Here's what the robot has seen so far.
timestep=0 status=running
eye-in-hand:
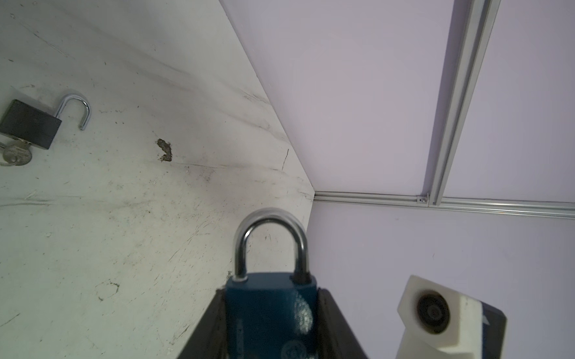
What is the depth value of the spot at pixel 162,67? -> 29.1cm
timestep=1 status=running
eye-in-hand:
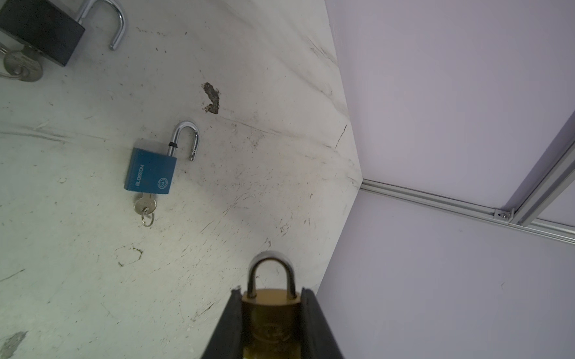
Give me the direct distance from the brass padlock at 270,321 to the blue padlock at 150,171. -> 17.1cm
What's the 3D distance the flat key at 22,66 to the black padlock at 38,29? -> 2.4cm
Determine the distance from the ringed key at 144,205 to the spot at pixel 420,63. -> 48.4cm
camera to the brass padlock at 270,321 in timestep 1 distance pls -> 7.4cm
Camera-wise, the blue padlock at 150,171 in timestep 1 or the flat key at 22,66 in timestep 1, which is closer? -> the flat key
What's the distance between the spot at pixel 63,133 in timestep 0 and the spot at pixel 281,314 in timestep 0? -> 26.2cm
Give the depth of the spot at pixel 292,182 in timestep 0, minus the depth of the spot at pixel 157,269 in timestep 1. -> 45.5cm
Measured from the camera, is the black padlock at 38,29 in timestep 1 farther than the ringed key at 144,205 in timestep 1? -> no
